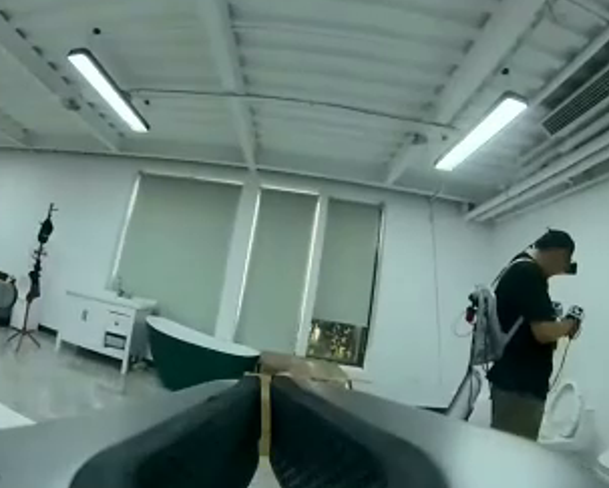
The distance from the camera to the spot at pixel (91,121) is 2.9 m.
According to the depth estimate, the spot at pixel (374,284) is 3.9 m from the camera.
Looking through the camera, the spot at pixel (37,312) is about 3.3 m away.
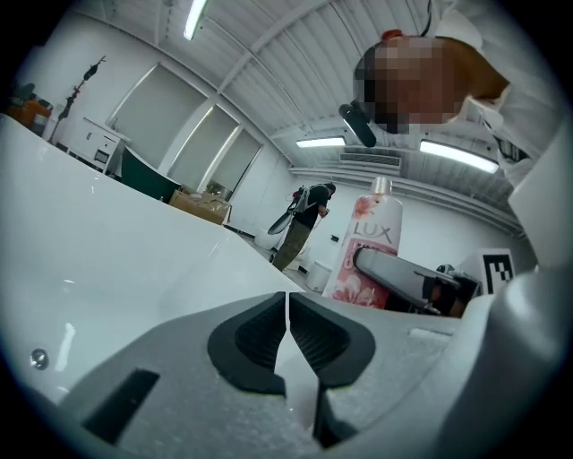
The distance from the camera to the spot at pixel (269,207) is 4.3 m.
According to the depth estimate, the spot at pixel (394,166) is 2.0 m from the camera.
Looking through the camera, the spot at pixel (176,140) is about 2.2 m away.
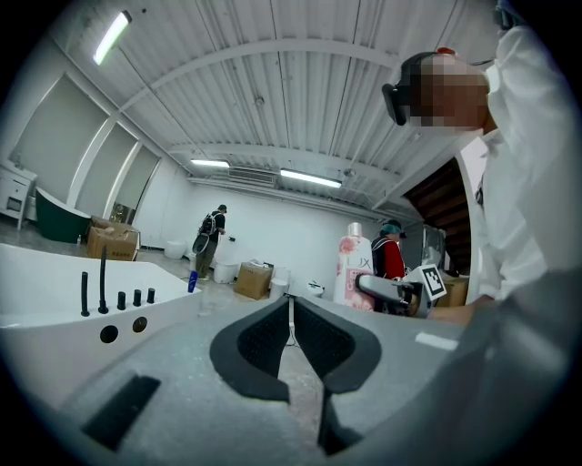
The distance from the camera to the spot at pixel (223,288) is 2.6 m.
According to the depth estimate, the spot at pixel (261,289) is 2.7 m from the camera.
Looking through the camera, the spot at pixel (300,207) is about 3.9 m away.
